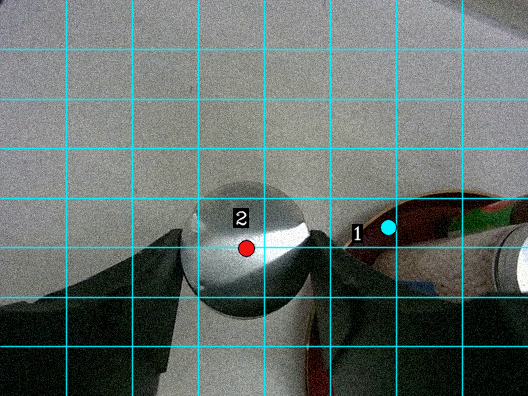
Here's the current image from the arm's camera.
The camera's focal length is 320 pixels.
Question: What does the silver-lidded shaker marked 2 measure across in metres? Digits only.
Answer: 0.054

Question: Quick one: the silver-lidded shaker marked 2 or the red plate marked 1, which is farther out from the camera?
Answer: red plate

